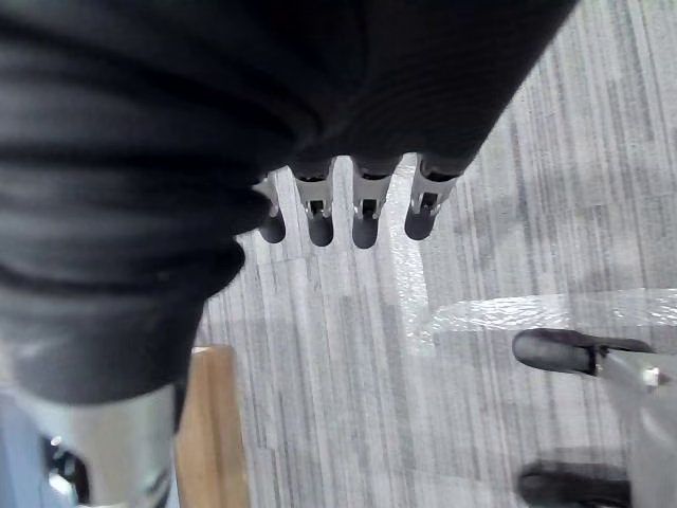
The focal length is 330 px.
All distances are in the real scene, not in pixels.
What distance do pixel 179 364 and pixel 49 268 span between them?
31 mm

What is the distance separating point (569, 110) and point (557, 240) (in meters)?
0.202

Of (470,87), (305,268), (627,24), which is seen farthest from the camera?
(305,268)

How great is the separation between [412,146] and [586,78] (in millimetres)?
617

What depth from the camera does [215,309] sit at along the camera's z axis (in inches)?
37.68

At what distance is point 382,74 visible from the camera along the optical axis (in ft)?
0.215

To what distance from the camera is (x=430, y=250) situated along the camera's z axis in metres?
0.641

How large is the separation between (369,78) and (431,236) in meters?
0.605

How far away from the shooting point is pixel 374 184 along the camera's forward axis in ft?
0.489

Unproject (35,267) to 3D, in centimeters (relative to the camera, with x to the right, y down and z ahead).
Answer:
(-4.4, 0.0, 5.2)

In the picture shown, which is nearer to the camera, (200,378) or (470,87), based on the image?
(470,87)

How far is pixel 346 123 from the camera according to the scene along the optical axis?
7.7 cm

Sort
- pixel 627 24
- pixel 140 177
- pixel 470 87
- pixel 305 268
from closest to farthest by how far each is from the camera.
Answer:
pixel 140 177 < pixel 470 87 < pixel 627 24 < pixel 305 268

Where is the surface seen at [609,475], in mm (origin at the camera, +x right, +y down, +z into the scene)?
(467, 336, 538)

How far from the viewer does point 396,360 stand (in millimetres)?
702

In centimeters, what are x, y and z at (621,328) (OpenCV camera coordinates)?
(46.0, 9.2, 51.6)

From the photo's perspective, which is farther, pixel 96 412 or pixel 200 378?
pixel 200 378

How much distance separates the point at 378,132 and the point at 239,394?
1.003 meters

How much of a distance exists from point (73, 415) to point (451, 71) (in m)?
0.098

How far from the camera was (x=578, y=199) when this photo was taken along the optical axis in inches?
20.76

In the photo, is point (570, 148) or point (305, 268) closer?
point (570, 148)

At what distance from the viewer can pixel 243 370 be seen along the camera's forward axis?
0.953 m

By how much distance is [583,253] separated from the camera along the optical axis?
530 millimetres
